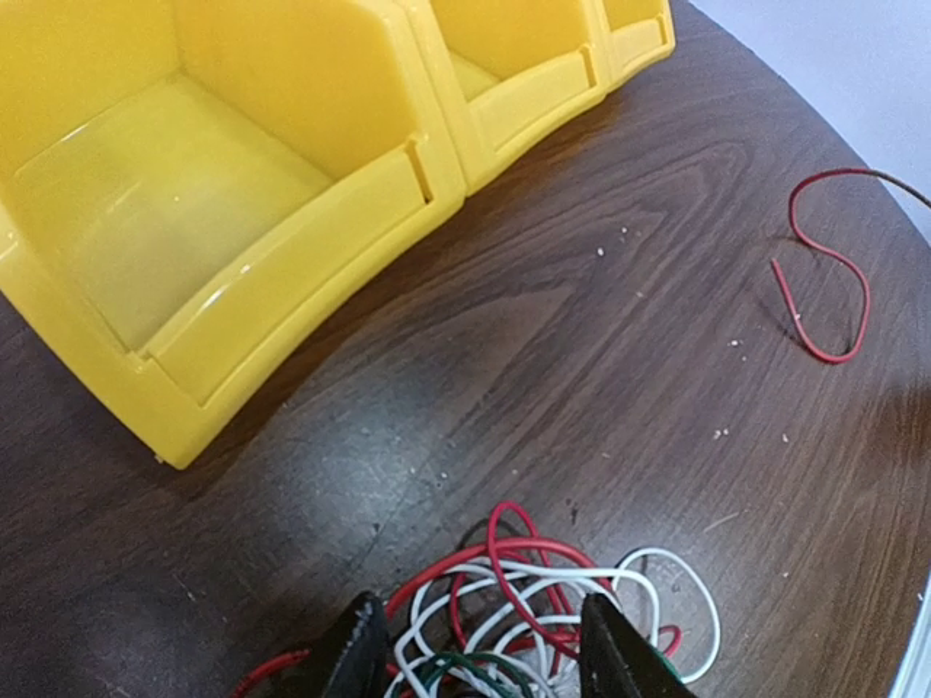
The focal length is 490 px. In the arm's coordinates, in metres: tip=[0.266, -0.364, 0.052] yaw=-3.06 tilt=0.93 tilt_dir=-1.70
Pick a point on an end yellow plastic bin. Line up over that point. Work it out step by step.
End yellow plastic bin: pixel (218, 163)
Going straight down, the gripper lands at: (445, 611)
Error right in the image ~ -0.100 m
Error up in the image ~ 0.150 m
Image right, in the arm's axes = (cos(yaw), sin(yaw)) = (cos(-3.06), sin(-3.06)) = (-0.997, -0.082)
Image up, in the arm's axes = (-sin(yaw), cos(yaw)) = (0.082, -0.997)
Move = error right * image right + error up * image up = -0.100 * (-0.997, -0.082) + 0.150 * (0.082, -0.997) = (0.112, -0.141) m
Target = tip + move = (0.266, -0.364) + (0.112, -0.141) = (0.378, -0.505) m
Length of the move = sqrt(0.112**2 + (-0.141)**2) = 0.180 m
Lined up already (within 0.02 m)? 0.180 >= 0.02, so no
